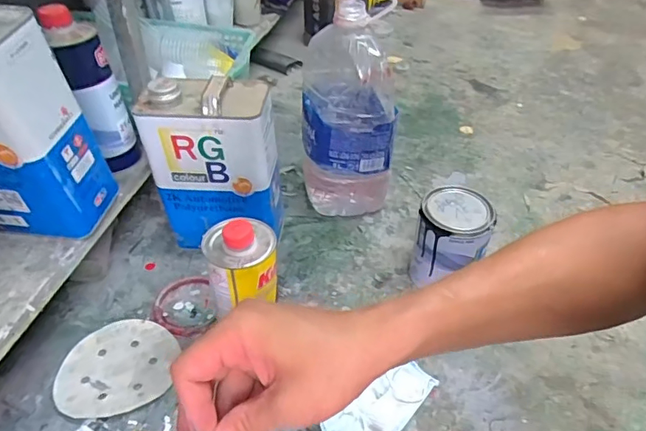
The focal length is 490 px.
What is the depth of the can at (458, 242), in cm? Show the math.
Edges: (441, 186), (441, 278)
Real size ≈ 13.4 cm
Size in the image = 278 - 186 = 92 px
Distance = focal length · real size / size in the image = 490 · 13.4 / 92 = 71.4 cm
